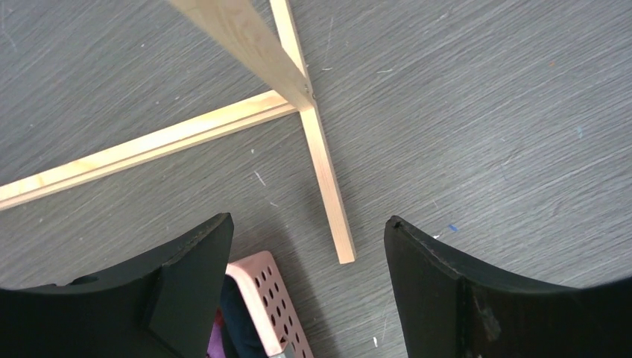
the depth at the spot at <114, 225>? Roughly 32.0 cm.
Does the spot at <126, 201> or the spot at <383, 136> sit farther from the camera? The spot at <126, 201> is further away.
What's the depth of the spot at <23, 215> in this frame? About 34.3 cm.
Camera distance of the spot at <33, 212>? Close to 34.0 cm.
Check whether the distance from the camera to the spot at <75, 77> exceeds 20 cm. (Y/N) Y
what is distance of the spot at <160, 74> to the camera 30.5 cm or so.
